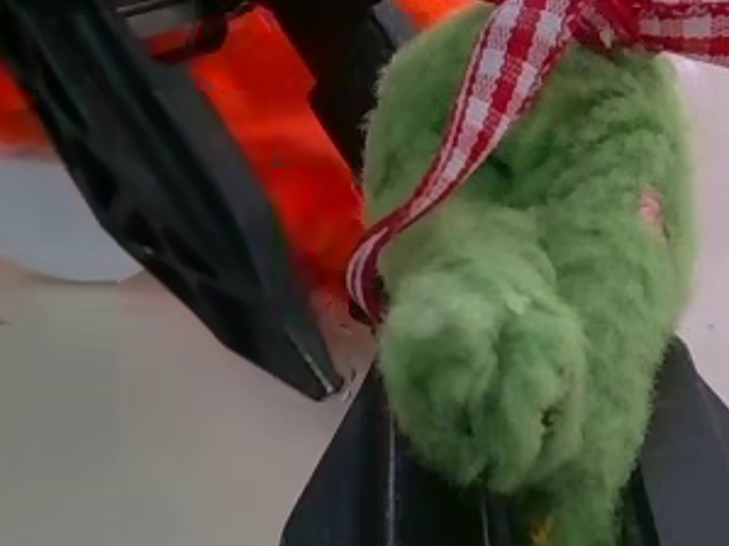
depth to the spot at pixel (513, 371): 6.1 centimetres
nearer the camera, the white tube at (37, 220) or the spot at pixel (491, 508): The spot at pixel (491, 508)
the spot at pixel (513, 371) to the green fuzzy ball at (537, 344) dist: 0.2 centimetres
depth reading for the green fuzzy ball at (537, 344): 6.1 centimetres
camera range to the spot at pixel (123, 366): 17.3 centimetres
